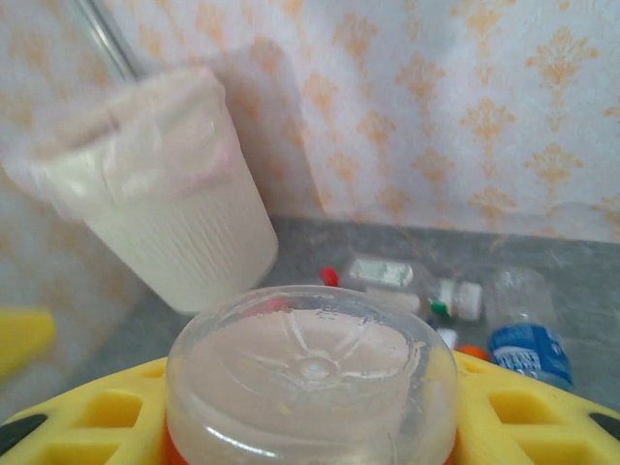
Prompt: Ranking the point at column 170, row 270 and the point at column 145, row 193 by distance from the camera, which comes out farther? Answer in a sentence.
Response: I think the point at column 170, row 270.

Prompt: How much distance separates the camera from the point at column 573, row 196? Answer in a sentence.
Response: It's roughly 45.5 cm from the lens.

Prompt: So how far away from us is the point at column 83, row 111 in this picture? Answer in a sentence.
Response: The camera is 61.3 cm from the point at column 83, row 111.

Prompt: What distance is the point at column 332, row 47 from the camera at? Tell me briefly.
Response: About 47.7 cm from the camera.

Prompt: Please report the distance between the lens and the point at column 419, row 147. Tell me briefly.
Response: Roughly 51.3 cm.

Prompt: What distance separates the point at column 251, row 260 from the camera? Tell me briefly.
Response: About 58.0 cm from the camera.

